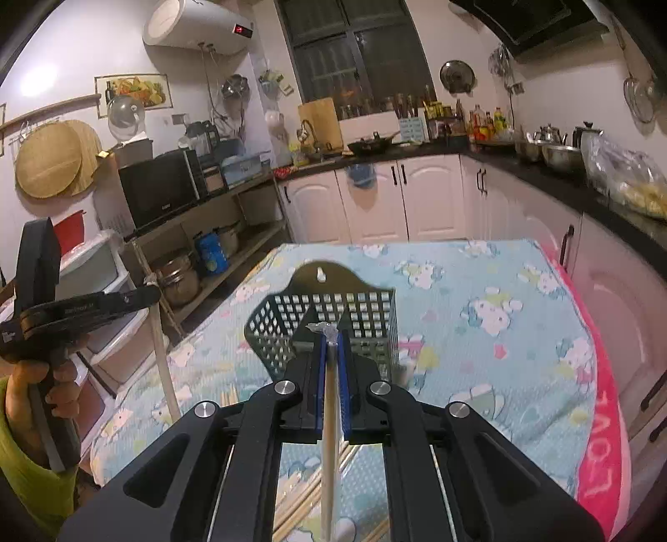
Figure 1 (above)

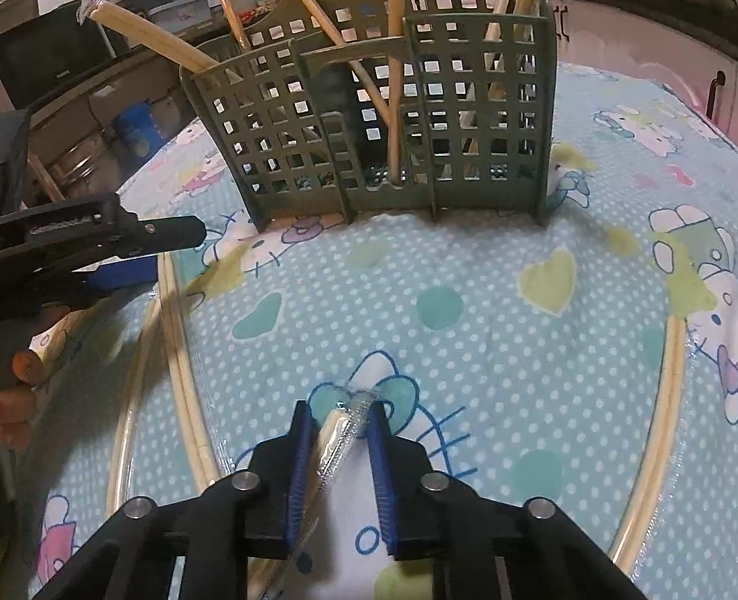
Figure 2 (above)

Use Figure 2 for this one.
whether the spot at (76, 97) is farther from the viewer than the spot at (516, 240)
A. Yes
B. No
A.
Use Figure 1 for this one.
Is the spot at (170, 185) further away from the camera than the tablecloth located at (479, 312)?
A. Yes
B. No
A.
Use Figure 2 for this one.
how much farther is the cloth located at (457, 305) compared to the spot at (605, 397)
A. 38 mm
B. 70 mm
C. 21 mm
A.
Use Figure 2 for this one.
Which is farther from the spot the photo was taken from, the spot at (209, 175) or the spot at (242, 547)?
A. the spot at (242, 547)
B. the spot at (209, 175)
B.
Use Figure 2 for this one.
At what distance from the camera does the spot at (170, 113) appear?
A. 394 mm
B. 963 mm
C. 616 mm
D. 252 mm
B.
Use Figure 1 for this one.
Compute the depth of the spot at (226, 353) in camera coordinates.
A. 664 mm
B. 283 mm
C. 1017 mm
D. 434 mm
D.
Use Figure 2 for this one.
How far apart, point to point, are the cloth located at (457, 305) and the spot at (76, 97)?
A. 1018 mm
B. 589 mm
A.
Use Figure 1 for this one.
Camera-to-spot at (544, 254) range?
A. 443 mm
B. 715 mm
A.
